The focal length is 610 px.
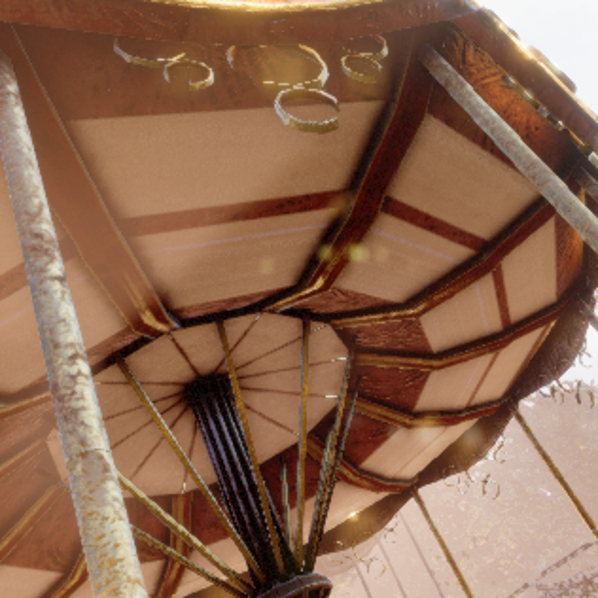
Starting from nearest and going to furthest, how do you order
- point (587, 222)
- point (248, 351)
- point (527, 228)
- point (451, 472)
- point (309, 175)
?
point (587, 222) < point (309, 175) < point (527, 228) < point (248, 351) < point (451, 472)

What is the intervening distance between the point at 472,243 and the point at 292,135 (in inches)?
71.9

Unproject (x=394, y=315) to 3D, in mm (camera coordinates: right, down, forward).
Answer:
(803, 135, 4896)

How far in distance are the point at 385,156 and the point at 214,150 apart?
0.95m

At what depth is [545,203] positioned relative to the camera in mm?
4315

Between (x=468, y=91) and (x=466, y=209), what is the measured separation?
1.36 meters

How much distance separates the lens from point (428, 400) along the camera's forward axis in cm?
626

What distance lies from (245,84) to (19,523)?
4.22 m

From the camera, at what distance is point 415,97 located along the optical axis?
10.5ft

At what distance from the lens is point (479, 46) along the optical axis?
10.1ft

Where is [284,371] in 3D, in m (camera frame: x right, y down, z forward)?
(-0.10, 0.71, 5.89)

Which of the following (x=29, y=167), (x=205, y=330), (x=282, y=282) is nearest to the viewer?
(x=29, y=167)

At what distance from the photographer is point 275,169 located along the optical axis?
3.28 meters

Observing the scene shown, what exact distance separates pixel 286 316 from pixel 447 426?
283cm

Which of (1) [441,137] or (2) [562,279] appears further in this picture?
(2) [562,279]

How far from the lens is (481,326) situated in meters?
5.42

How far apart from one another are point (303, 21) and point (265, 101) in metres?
0.53

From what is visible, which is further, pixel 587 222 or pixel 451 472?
pixel 451 472

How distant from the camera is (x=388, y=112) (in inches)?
128

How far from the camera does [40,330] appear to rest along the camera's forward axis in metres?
1.67

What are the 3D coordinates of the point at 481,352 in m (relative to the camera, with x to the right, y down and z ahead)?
(1.80, 0.53, 5.71)

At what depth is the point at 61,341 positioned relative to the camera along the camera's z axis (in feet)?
5.34

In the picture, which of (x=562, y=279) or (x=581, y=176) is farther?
(x=562, y=279)
